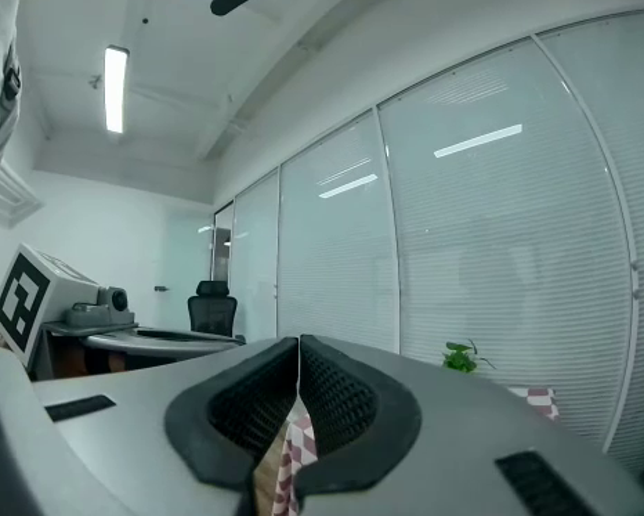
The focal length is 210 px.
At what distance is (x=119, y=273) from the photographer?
7.254 feet

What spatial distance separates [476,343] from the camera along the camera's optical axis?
0.825 m

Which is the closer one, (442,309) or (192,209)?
(442,309)

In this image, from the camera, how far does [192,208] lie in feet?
9.994

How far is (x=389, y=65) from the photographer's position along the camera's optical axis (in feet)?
3.605

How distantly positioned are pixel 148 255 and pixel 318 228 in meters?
2.727

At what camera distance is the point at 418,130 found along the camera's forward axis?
1022 mm

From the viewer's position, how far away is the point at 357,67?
4.200 feet

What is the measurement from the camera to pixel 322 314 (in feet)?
4.763

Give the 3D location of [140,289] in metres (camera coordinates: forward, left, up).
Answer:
(2.391, 2.585, -0.533)

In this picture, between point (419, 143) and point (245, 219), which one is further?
point (245, 219)

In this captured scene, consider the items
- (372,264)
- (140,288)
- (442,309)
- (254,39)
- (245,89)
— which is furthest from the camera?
(140,288)

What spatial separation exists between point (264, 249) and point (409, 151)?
5.045ft

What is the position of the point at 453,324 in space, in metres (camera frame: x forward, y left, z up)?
(0.904, -0.622, -0.323)

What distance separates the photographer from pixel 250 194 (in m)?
2.350

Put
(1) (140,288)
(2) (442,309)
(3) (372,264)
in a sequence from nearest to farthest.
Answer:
1. (2) (442,309)
2. (3) (372,264)
3. (1) (140,288)

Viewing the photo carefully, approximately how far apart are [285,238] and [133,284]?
2.483 metres

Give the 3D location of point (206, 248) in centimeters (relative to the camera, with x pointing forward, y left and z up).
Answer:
(317.0, 191.5, 13.0)

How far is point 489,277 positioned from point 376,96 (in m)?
1.312

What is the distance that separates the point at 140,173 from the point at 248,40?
2589mm

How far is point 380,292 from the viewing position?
1.167 meters

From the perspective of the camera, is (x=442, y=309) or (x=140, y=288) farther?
(x=140, y=288)

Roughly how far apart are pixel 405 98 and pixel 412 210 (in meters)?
0.744
